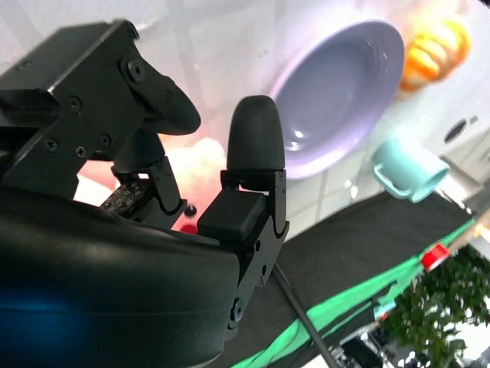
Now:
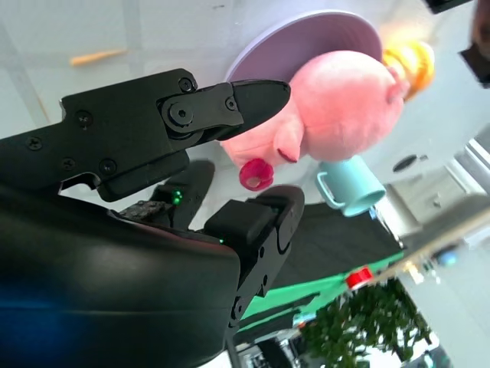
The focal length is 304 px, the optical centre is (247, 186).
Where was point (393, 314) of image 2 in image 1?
[474, 283]
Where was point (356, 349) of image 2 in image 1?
[445, 329]
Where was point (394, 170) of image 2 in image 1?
[446, 140]
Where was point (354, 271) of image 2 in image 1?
[428, 251]
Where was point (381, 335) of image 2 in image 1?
[468, 308]
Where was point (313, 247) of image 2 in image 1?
[378, 236]
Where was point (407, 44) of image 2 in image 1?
[440, 22]
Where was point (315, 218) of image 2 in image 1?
[371, 208]
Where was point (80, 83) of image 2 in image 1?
hidden
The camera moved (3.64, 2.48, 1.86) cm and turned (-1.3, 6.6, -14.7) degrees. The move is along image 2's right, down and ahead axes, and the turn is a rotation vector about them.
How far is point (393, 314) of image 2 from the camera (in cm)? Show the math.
Match in image 1: (474, 283)
Lens distortion: too large to triangulate
Estimated depth: about 318.0 cm
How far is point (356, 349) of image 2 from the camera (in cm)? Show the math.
Match in image 1: (445, 329)
Lens distortion: small
With the camera's turn undone = (445, 329) rotated by (1.3, -6.6, 14.7) degrees = (359, 351)
Parallax in x = 359 - 356 = 3 px, too small to triangulate
Estimated depth: about 305.2 cm
